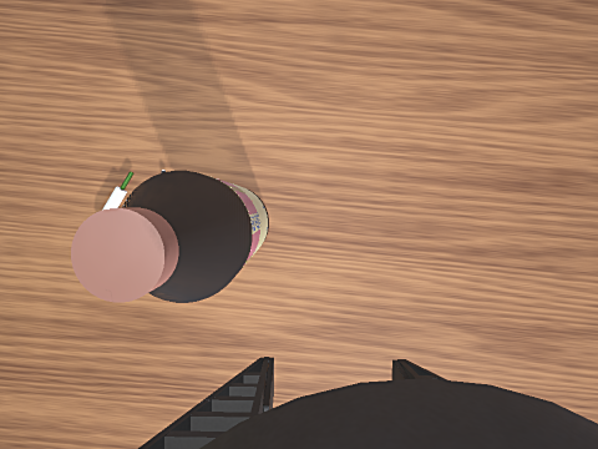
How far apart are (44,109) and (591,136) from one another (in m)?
0.48

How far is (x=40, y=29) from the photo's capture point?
0.964ft

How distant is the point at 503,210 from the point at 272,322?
0.744 feet

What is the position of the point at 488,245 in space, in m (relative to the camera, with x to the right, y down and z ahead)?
(0.167, 0.018, 0.309)

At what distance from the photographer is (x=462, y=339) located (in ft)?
1.03

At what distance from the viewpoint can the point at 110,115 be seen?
0.30 metres

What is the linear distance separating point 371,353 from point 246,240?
0.672 ft

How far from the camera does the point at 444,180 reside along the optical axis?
30.5cm

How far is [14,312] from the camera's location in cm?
30.8

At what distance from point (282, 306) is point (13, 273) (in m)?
0.25

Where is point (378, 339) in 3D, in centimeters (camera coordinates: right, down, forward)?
(7.1, 10.4, 31.3)

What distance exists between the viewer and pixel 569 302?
12.31 inches

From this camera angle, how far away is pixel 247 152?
302mm

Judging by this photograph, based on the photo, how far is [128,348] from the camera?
12.24 inches
